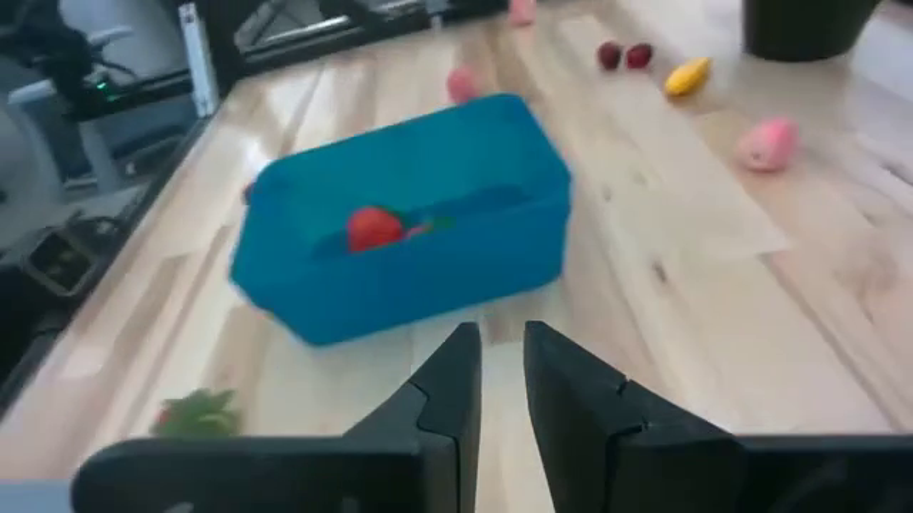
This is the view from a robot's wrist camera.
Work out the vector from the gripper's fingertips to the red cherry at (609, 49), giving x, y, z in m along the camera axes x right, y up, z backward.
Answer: (0.133, 0.217, -0.327)
